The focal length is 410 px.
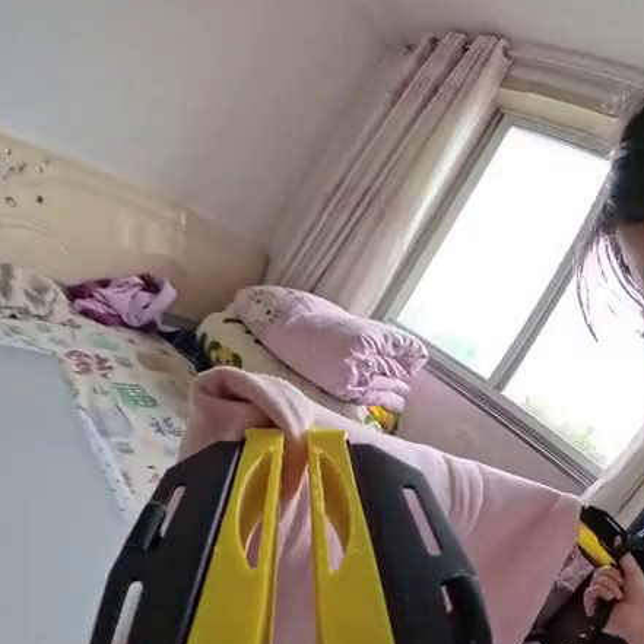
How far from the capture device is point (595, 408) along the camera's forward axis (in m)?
1.75

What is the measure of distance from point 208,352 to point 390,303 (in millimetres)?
1118

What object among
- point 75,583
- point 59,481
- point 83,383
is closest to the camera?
point 75,583

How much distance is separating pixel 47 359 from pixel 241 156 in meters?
1.68

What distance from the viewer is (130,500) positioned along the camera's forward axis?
0.84m

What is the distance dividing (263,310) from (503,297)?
130.0cm

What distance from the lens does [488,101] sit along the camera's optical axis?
7.128 feet

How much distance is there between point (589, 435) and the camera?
1727 mm

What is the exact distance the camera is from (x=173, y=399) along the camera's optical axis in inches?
58.61

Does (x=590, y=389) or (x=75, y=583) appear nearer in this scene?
(x=75, y=583)

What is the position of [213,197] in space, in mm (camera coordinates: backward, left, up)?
(-2404, 632, 762)

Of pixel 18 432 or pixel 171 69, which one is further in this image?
pixel 171 69

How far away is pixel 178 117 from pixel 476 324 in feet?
6.46

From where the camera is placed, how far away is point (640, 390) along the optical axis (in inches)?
64.54

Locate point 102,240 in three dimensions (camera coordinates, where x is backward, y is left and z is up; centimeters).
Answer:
(-195.8, 111.4, 46.8)

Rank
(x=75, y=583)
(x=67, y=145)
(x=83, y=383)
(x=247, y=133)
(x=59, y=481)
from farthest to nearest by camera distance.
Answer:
(x=247, y=133)
(x=67, y=145)
(x=83, y=383)
(x=59, y=481)
(x=75, y=583)

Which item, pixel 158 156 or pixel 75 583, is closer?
pixel 75 583

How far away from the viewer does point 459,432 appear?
73.40 inches

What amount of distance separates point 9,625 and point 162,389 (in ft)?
3.82

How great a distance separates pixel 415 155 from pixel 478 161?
47.3 centimetres

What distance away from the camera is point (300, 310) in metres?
1.76

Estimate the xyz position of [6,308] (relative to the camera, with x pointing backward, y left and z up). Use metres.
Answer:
(-1.324, 1.213, 0.117)

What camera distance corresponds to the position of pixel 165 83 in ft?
6.34
